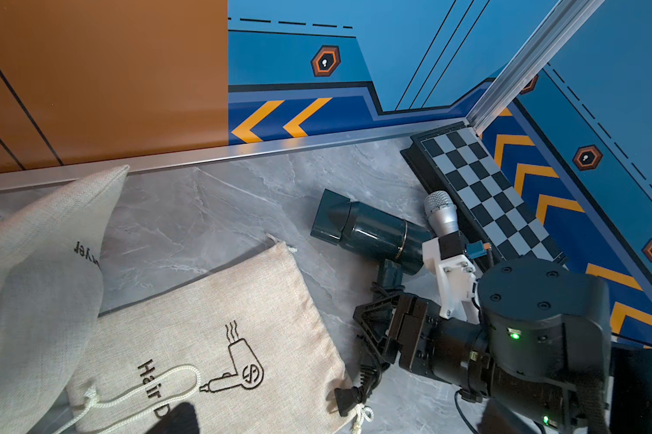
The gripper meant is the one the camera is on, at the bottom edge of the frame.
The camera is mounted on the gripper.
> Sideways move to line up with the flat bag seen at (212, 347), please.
137 millimetres to the left
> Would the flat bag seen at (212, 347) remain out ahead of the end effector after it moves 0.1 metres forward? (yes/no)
Yes
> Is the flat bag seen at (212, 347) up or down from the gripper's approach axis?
Down
